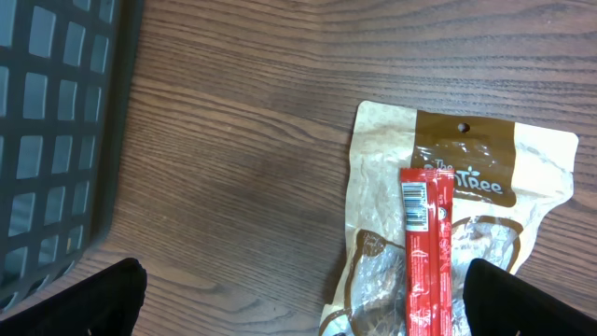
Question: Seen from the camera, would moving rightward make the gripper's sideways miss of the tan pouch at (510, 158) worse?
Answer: no

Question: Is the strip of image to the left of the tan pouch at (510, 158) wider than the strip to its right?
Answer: yes

